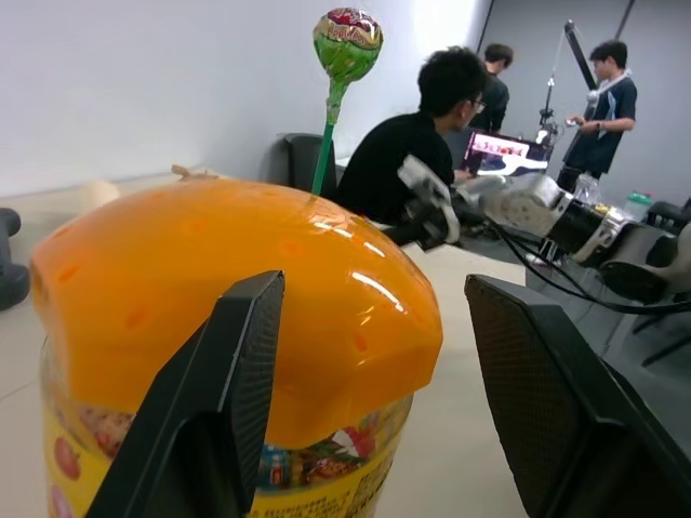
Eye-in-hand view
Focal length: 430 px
[request] How far is the spot at pixel (362, 39) from where the picture was taken in cm?
[reply] 26.3 centimetres
[request] How far away does the spot at pixel (417, 213) sit from the point where this was shot in cm?
[reply] 44.4 centimetres
[request] Determine whether the spot at pixel (399, 390) is positioned at a distance of less than 20 centimetres from the camera. Reply YES or NO.
[reply] YES
[request] Could you check which is nearer to the camera, the spot at pixel (203, 358) or the spot at pixel (520, 291)?
[reply] the spot at pixel (203, 358)
